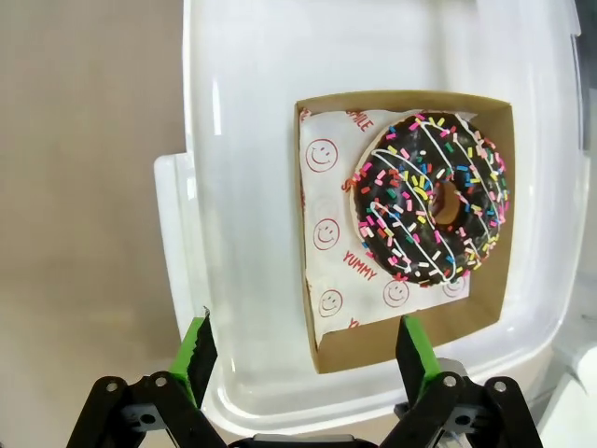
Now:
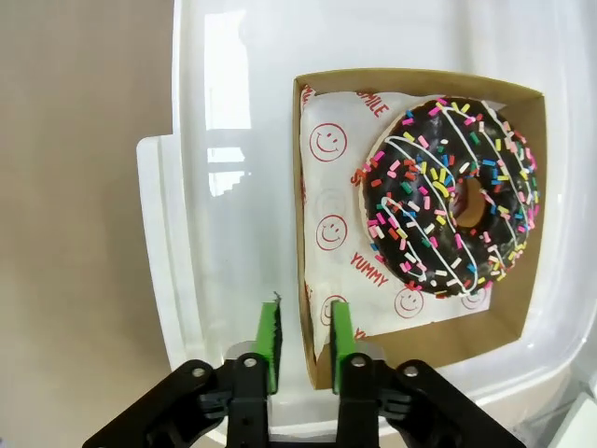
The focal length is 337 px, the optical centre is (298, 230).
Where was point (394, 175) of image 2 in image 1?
[380, 183]
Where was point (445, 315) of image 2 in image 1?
[429, 303]
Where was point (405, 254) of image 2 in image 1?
[392, 250]
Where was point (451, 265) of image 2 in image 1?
[431, 257]
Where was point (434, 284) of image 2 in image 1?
[418, 274]
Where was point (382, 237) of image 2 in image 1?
[372, 236]
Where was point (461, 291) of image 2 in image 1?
[442, 280]
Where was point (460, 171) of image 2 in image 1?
[437, 176]
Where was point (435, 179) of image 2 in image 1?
[415, 185]
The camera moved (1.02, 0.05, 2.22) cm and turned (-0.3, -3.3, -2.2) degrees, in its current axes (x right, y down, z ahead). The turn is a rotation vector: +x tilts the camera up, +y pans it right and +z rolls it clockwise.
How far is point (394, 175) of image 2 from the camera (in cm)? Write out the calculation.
Match in image 1: (380, 183)
Lens distortion: small
Without the rotation = (380, 183) rotated by (0.3, 3.3, 2.2) degrees = (403, 184)
Disparity in x = 403 − 394 = 9 px, too small to triangulate
Estimated depth ≈ 13.0 cm
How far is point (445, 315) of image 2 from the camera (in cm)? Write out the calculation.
Match in image 1: (429, 303)
Lens distortion: too large to triangulate
Estimated depth ≈ 19.1 cm
